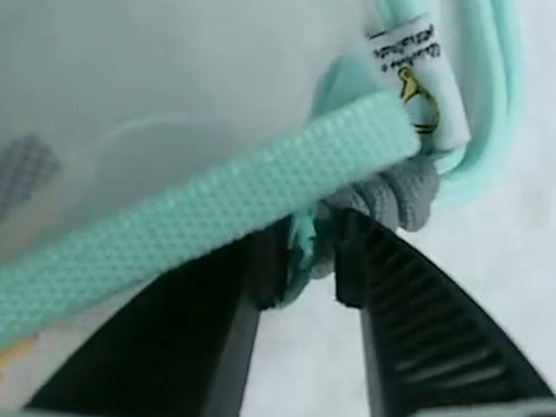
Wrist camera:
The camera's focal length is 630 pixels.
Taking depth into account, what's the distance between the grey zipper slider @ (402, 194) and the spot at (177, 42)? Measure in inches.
2.4
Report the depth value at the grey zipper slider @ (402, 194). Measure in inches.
5.6
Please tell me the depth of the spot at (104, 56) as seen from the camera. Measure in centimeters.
13.9
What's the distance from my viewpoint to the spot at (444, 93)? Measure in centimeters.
15.5
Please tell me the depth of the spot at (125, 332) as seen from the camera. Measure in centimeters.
10.1
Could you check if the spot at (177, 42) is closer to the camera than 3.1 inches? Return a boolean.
false
